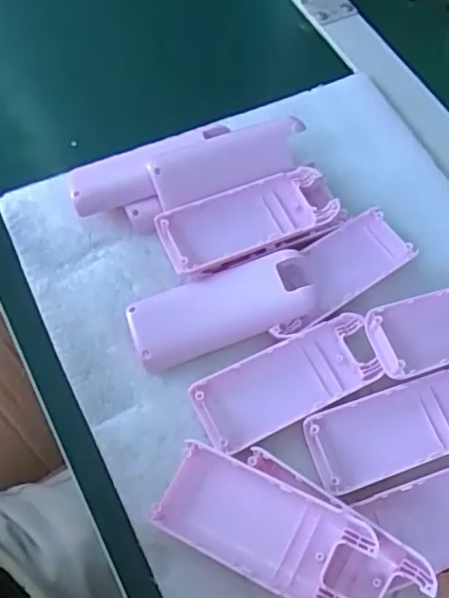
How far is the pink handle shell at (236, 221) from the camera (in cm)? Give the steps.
Opposite edges: (164, 249), (332, 194)
Actual span ≈ 10.6 cm
Span in the image = √((332 − 164)² + (249 − 194)²) = 177 px
Focal length ≈ 590 px
Depth = focal length × actual span ÷ span in the image = 590 × 10.6 ÷ 177 = 35.3 cm
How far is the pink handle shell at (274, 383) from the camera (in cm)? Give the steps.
Opposite edges: (194, 407), (364, 325)
Actual span ≈ 10.3 cm
Span in the image = √((364 − 194)² + (407 − 325)²) = 189 px
Depth = focal length × actual span ÷ span in the image = 590 × 10.3 ÷ 189 = 32.2 cm
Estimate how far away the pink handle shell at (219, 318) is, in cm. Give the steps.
Opposite edges: (136, 350), (310, 285)
Actual span ≈ 10.6 cm
Span in the image = √((310 − 136)² + (350 − 285)²) = 186 px
Depth = focal length × actual span ÷ span in the image = 590 × 10.6 ÷ 186 = 33.6 cm
